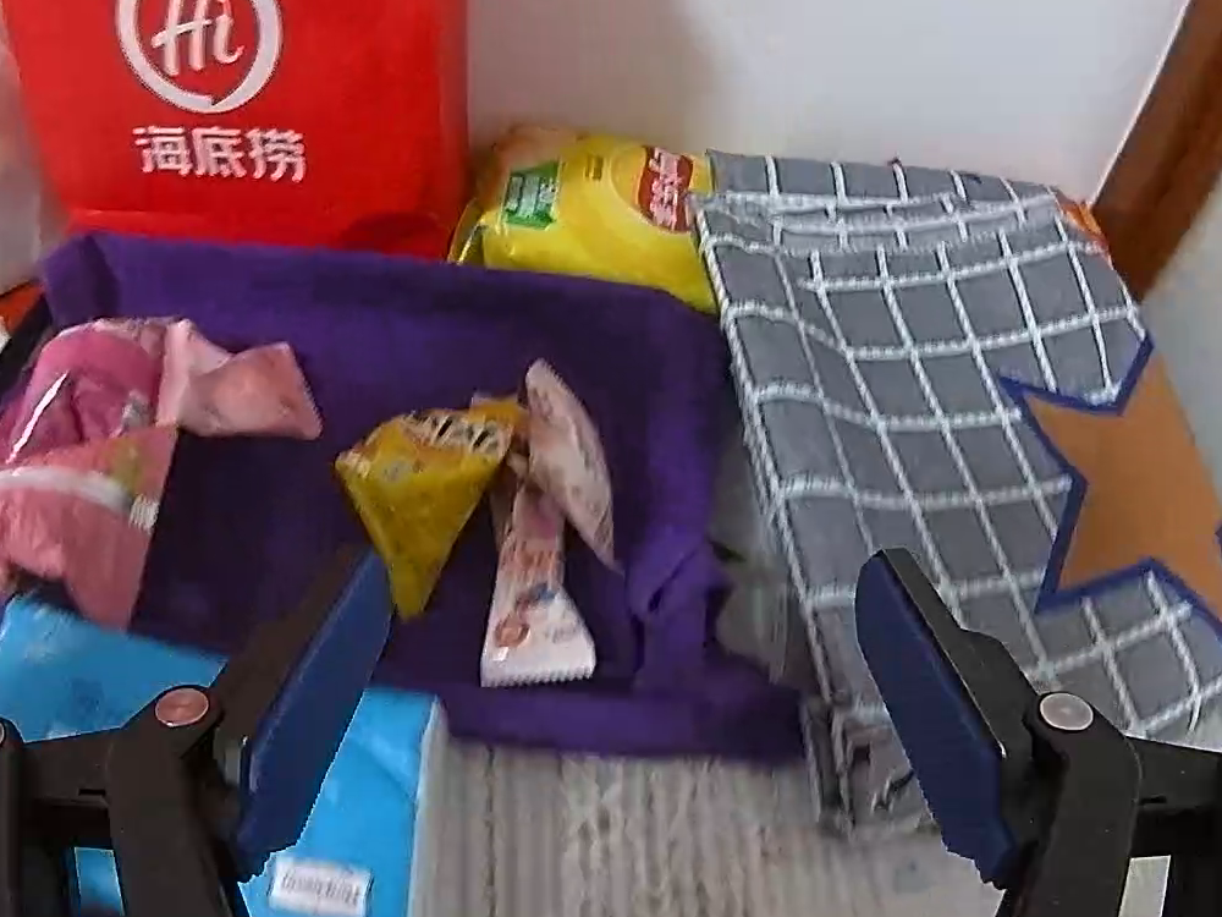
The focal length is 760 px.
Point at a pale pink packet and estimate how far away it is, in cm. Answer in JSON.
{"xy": [563, 445], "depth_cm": 27.9}
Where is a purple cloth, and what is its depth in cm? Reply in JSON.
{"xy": [387, 335], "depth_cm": 35.3}
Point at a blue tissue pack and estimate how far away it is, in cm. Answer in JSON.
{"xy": [334, 904], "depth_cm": 14.7}
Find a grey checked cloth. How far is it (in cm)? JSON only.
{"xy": [876, 296], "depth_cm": 37.8}
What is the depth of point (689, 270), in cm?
38.3
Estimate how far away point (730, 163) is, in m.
0.402
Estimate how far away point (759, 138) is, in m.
0.450
